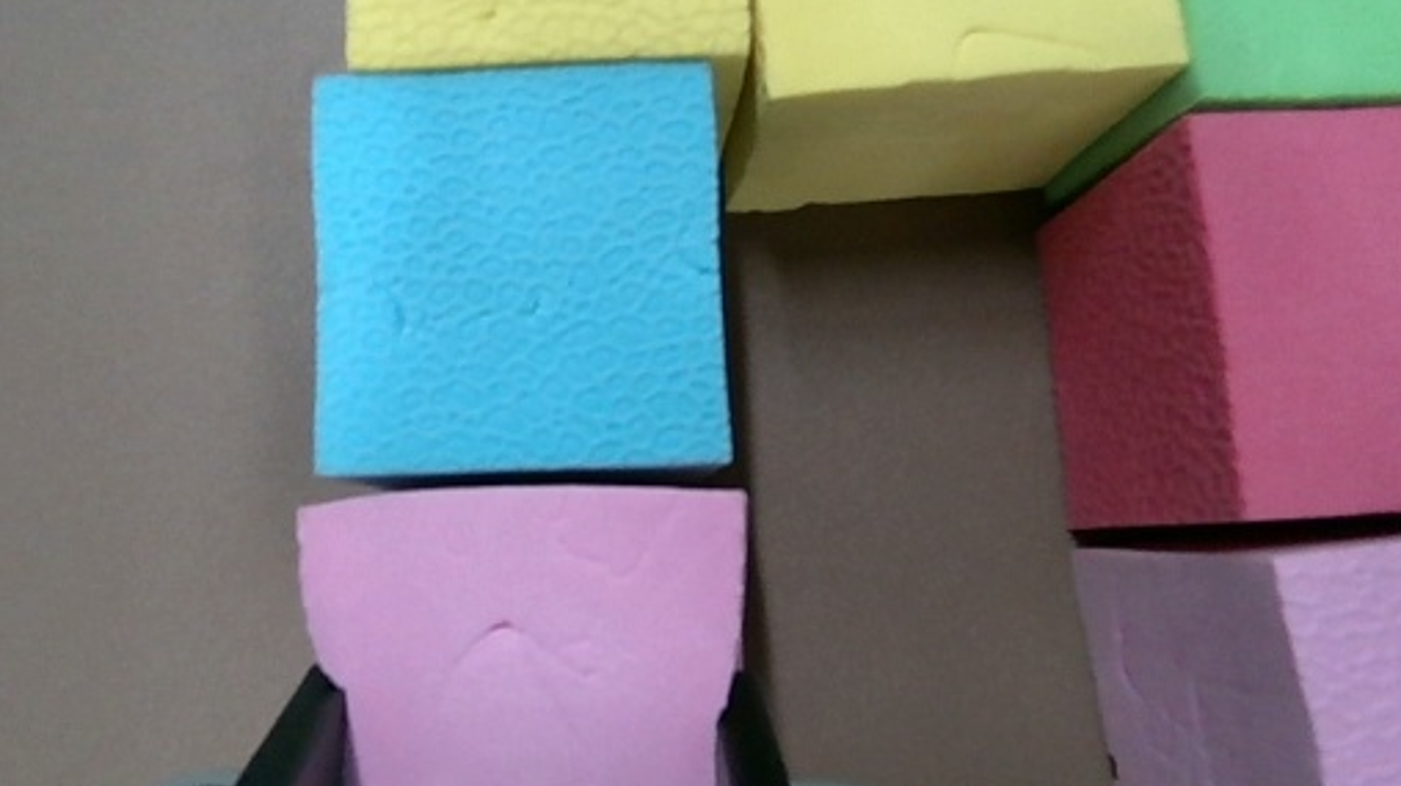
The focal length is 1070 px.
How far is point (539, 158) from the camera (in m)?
0.153
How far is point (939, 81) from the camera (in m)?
0.159
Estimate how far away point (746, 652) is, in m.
0.202
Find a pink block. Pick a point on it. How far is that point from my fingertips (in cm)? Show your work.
Where the fingertips would meet: at (531, 758), depth ≈ 16.4 cm
Pink block: at (522, 718), depth ≈ 14.5 cm
Ahead = object depth - fingertip depth = 14.5 - 16.4 = -1.9 cm
Right of the fingertips ≈ 0.0 cm
Down from the fingertips ≈ -1.3 cm
Straight-line distance = √(ahead² + right² + down²) = √((-1.9)² + 0.0² + (-1.3)²) = 2.3 cm
